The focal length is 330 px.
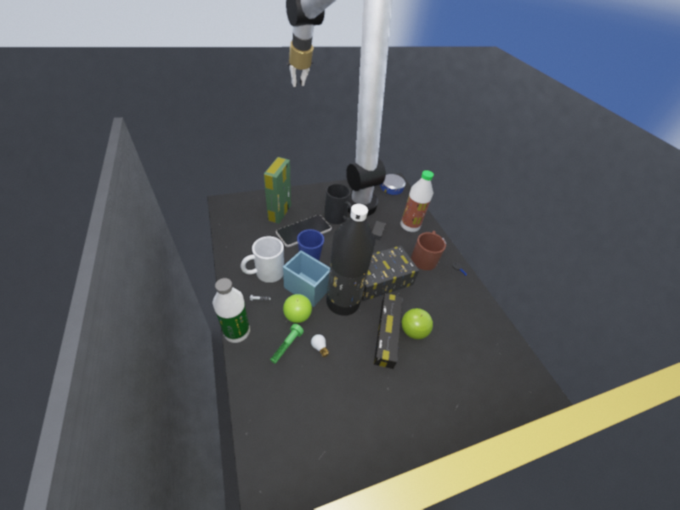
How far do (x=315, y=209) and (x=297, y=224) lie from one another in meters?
0.103

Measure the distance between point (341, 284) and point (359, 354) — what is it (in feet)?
0.565

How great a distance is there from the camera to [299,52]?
1077mm

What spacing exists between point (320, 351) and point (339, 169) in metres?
2.241

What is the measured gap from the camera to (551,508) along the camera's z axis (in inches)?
51.96

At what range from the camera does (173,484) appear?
2.346 feet

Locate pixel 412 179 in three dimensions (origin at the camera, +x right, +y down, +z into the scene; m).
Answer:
(0.614, -0.636, 2.769)

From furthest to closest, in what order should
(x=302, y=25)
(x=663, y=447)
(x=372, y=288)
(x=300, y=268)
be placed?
(x=663, y=447), (x=302, y=25), (x=300, y=268), (x=372, y=288)

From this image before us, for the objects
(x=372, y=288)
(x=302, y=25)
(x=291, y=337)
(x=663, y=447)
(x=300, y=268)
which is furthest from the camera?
(x=663, y=447)

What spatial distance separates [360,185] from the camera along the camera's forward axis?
0.977 m

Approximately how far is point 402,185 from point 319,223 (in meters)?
0.348

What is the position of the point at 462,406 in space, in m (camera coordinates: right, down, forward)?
(0.263, 0.325, 0.701)

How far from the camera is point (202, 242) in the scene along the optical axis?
2.087 metres

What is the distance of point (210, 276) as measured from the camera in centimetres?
191.8

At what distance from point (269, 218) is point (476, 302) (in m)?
0.648

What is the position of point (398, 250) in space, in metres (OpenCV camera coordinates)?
(0.160, -0.013, 0.902)

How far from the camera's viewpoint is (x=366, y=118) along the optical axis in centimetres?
87.9

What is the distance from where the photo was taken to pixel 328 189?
1006 millimetres

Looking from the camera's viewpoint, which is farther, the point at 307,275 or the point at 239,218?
the point at 239,218

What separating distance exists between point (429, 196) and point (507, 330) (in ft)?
1.367

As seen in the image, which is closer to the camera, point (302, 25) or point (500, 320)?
point (500, 320)

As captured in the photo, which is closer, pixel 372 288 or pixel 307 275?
pixel 372 288

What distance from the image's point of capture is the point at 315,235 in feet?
2.866
